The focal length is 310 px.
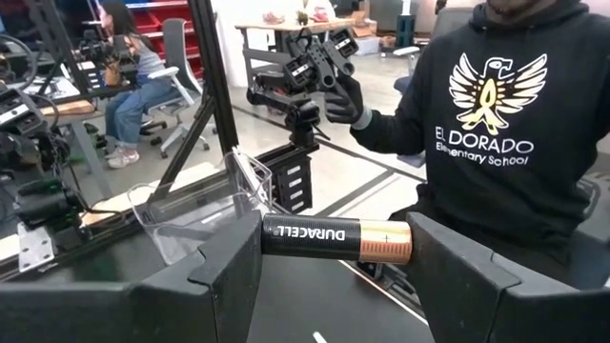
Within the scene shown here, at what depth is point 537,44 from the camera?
594mm

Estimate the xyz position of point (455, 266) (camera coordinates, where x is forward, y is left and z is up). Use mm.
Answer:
(74, -36, -22)

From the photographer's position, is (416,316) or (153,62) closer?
(416,316)

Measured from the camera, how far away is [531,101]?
61.0cm

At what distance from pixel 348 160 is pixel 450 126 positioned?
182.6 cm

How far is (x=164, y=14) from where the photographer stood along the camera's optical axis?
400.6 cm

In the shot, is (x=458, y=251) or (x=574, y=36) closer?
(x=458, y=251)

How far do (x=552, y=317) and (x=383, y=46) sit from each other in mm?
5104

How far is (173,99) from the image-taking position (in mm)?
3142

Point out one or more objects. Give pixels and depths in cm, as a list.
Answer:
- black hoodie (500, 124): 65.9 cm

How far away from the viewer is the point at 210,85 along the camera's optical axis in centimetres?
72.7

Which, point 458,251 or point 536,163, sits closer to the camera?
point 458,251

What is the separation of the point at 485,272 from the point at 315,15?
366.0cm

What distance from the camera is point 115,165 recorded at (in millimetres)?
2811

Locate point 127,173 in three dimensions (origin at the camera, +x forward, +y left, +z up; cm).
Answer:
(268.4, 158.1, 1.5)

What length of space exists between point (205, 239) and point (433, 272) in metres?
0.639

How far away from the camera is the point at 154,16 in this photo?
12.874 ft

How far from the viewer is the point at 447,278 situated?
7.8 centimetres
